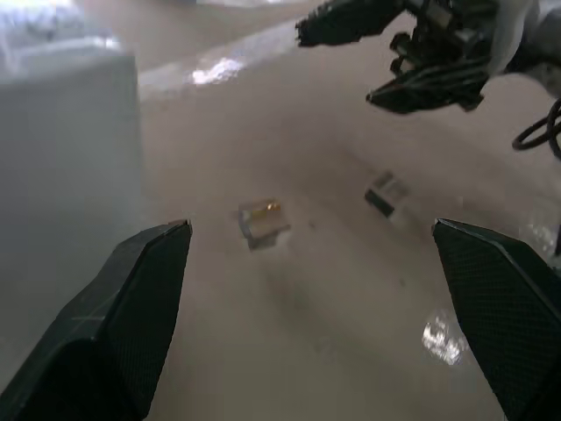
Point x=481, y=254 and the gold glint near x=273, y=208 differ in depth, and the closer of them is point x=481, y=254.
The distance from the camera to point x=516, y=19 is 21 cm.
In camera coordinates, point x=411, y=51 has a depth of 24 cm.
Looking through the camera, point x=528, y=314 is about 6 cm away.
